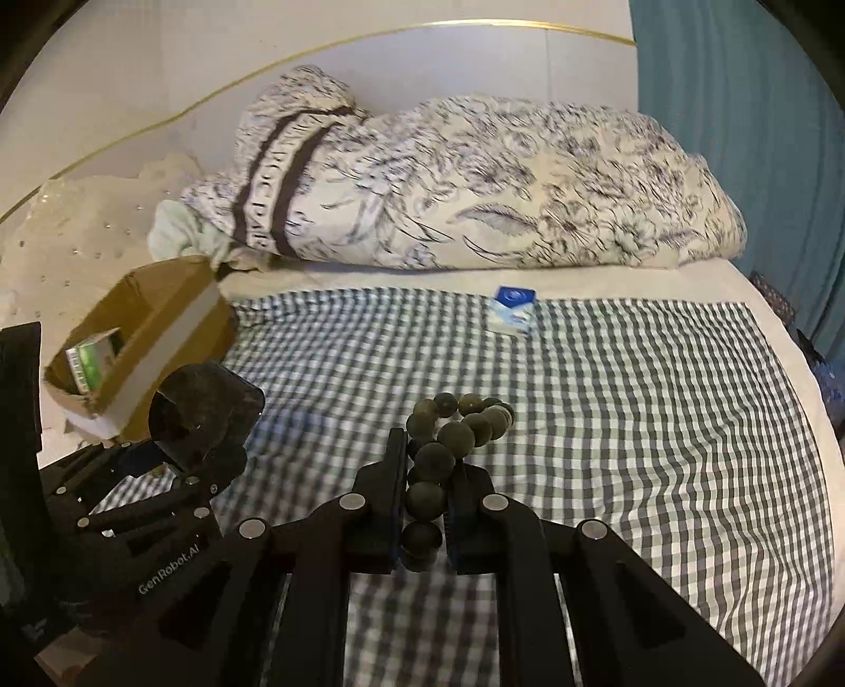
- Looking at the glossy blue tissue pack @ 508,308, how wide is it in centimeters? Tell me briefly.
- Something like 6.0 cm.
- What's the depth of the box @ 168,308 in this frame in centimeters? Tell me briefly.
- Roughly 30.4 cm.
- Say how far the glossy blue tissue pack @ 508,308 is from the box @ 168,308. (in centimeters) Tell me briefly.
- That's roughly 42.7 cm.
